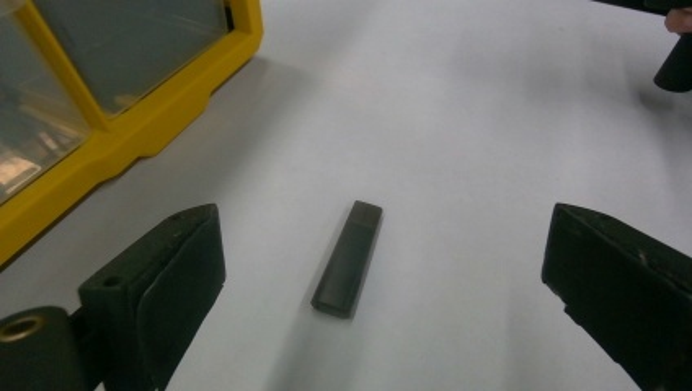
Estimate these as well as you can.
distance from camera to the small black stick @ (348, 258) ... 17.1 cm.
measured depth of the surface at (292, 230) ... 18.4 cm.
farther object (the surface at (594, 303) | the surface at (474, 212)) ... The surface at (474, 212).
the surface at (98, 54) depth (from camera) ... 17.1 cm.
